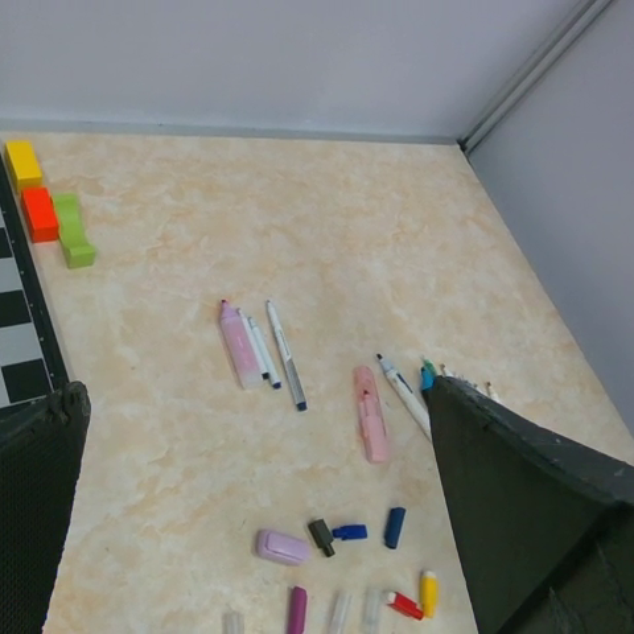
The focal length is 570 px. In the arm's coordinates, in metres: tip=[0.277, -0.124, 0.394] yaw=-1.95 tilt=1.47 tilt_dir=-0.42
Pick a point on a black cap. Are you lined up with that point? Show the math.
Black cap: at (317, 527)
Spot straight below the gripper: (86, 596)
Offset right in the image ~ 0.198 m
Offset up in the image ~ 0.067 m
Image right, in the arm's axes = (cos(yaw), sin(yaw)) = (cos(-1.95), sin(-1.95)) = (-0.370, -0.929)
Image up, in the arm's axes = (-sin(yaw), cos(yaw)) = (0.929, -0.370)
Move = offset right * image right + offset up * image up = 0.198 * (-0.370, -0.929) + 0.067 * (0.929, -0.370) = (-0.011, -0.209) m
Target = tip + move = (0.277, -0.124) + (-0.011, -0.209) = (0.266, -0.333) m
Length of the move = sqrt((-0.011)**2 + (-0.209)**2) = 0.209 m
Lined up (within 0.02 m)? 0.209 >= 0.02, so no
